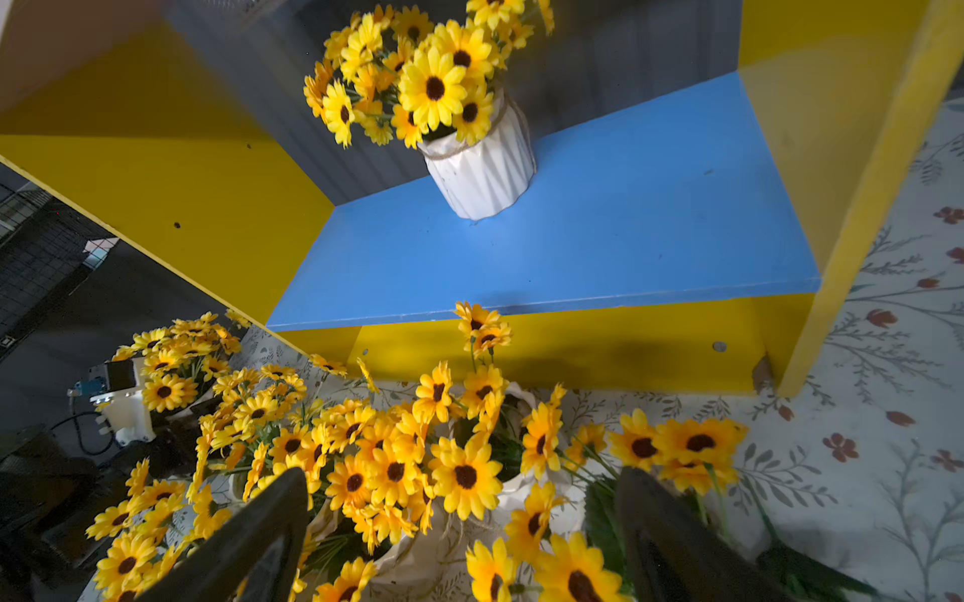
To center the sunflower pot at <483, 174> on the tool axis, the gripper moves 1 cm to the right and 5 cm up.
Looking down the gripper's axis, the fingertips are behind the sunflower pot at <483, 174> by 24 cm.
